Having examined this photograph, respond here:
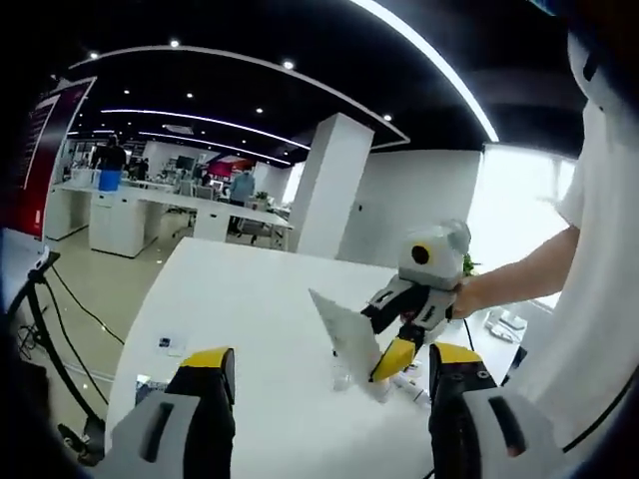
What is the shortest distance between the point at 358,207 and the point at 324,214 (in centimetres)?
116.3

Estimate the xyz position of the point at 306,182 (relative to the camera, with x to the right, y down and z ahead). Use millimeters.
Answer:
(-344, -1065, 3020)

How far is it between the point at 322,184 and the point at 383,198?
3.930 feet

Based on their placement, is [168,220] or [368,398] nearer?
[368,398]

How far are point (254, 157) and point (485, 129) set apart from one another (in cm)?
530.7

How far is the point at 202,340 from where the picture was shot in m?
0.338

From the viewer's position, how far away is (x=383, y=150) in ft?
11.839

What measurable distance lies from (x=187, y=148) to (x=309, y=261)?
243.84 inches

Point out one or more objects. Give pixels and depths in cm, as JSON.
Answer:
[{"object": "tube", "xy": [410, 389], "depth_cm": 33.2}, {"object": "table", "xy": [251, 298], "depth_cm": 57.0}]

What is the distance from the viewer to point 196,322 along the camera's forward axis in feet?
1.245

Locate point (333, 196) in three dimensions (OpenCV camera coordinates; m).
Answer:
(0.071, -0.820, 2.947)

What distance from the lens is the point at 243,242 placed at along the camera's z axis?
10.798ft

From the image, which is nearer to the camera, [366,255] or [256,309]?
[256,309]

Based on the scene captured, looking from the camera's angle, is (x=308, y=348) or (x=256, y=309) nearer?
(x=308, y=348)

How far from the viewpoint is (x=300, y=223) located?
2.977m

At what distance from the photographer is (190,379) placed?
6.6 centimetres

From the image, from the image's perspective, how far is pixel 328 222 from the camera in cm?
304.4

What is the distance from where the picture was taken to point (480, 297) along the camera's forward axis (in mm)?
238
